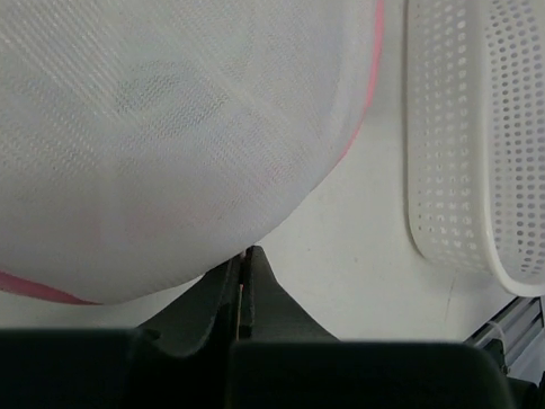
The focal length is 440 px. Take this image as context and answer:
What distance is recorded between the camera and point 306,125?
0.13m

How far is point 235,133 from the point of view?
0.401ft

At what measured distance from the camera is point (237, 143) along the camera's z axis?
0.12 m

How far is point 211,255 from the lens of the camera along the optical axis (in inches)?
4.94

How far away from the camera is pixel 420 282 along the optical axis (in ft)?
1.47

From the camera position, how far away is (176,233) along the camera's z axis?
4.70 inches

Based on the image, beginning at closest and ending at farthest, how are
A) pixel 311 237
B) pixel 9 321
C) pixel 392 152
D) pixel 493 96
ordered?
pixel 9 321 → pixel 311 237 → pixel 392 152 → pixel 493 96

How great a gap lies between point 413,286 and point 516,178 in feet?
0.75

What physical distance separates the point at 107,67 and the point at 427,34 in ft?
1.29

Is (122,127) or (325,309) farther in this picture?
(325,309)

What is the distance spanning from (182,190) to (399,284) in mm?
345

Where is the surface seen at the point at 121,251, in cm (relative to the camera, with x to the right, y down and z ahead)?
(-4.1, 1.3, 11.7)

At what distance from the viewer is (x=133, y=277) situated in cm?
12.2

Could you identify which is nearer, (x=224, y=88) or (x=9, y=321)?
(x=224, y=88)

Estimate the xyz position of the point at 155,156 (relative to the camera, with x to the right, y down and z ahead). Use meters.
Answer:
(-0.030, -0.013, 0.113)

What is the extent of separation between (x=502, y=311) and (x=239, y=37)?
623 mm

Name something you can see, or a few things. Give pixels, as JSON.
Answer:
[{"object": "mesh", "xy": [169, 96]}]

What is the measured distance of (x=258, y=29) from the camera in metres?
0.13
